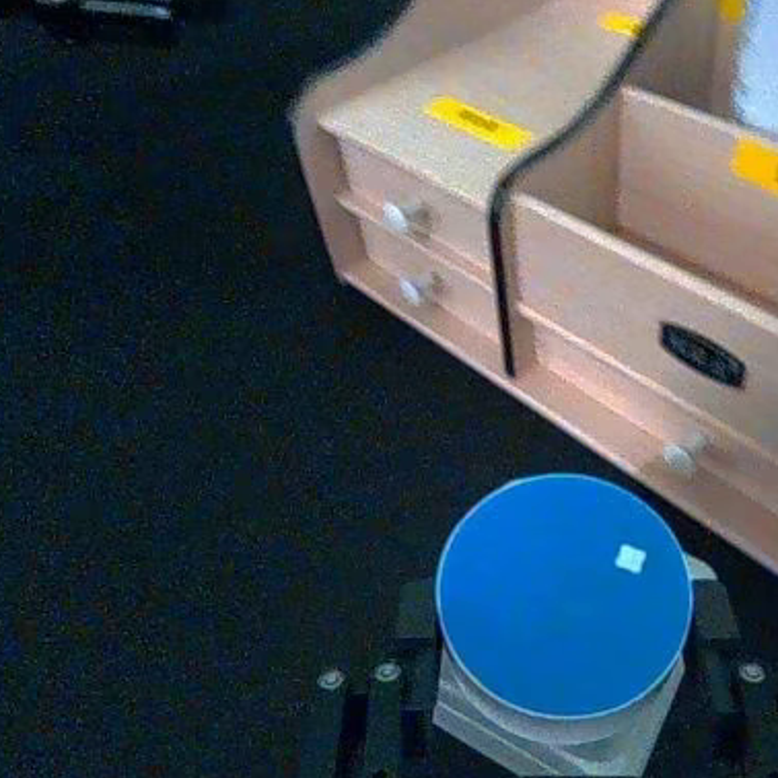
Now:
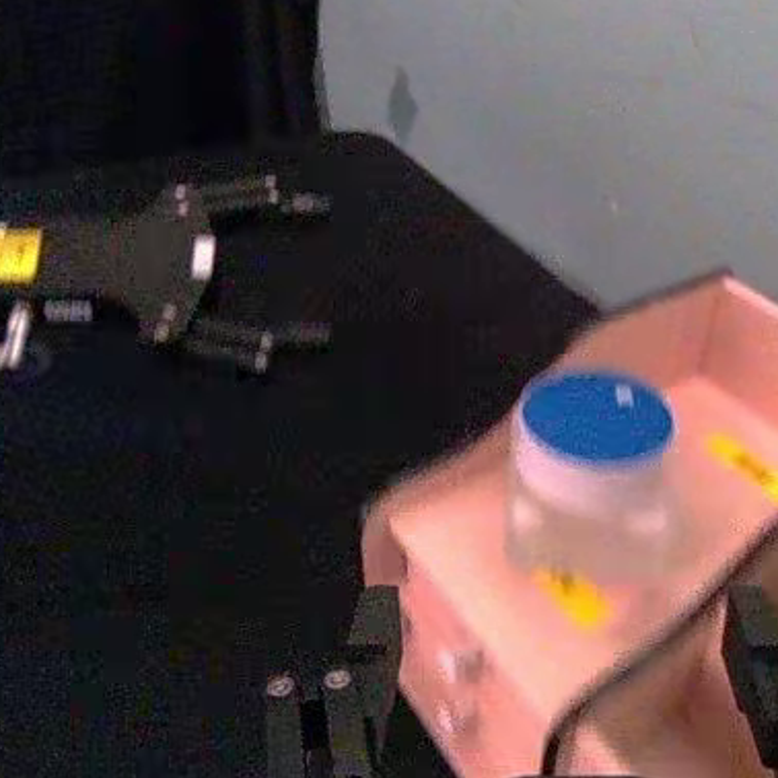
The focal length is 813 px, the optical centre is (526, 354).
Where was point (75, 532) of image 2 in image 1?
[29, 250]
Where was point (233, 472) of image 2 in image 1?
[169, 183]
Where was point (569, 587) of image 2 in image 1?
[492, 128]
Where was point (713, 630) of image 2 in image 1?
[620, 120]
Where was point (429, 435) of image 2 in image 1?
hidden
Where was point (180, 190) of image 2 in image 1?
out of view
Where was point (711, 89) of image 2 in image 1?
out of view
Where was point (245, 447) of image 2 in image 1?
[176, 163]
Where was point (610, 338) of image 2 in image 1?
out of view
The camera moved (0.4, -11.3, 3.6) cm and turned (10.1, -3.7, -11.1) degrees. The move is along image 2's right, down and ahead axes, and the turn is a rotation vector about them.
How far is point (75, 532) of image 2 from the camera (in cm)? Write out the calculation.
Same point in image 1: (29, 250)
Lens distortion: small
Corrected for the turn = (29, 250) rotated by (-10.1, 3.7, 11.1) degrees = (120, 310)
Disparity in y = 310 - 532 = -222 px
Pixels from centre = 310 - 354 = -44 px
Depth = (focal length · move down - pixels from centre · move ahead) / disparity = (813 · (-11.3) - (-44) · 3.6) / (-222) = (-9186.9 - (-158.4)) / (-222) = -9028.5 / (-222) = 40.7 cm
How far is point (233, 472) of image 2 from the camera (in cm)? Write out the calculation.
Same point in image 1: (169, 183)
Lens distortion: small
Corrected for the turn = (169, 183) rotated by (-10.1, 3.7, 11.1) degrees = (262, 273)
Disparity in y = 273 - 472 = -199 px
Pixels from centre = 273 - 354 = -81 px
Depth = (focal length · move down - pixels from centre · move ahead) / disparity = (813 · (-11.3) - (-81) · 3.6) / (-199) = (-9186.9 - (-291.6)) / (-199) = -8895.3 / (-199) = 44.7 cm
